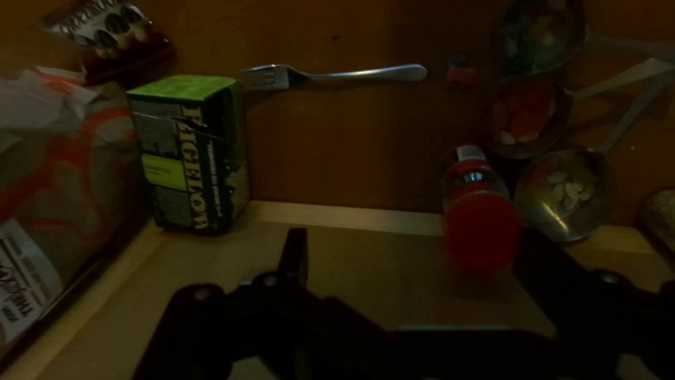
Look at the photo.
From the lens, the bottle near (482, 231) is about 10.1 inches away.
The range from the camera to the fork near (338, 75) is 14.4 inches.
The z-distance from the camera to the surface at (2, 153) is 10.4 inches.
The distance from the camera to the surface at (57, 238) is 11.8 inches.
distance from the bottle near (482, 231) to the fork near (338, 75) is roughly 7.9 inches
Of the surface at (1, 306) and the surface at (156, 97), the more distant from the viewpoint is the surface at (156, 97).
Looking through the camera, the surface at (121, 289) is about 12.8 inches away.
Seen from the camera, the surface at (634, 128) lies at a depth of 13.4 inches.
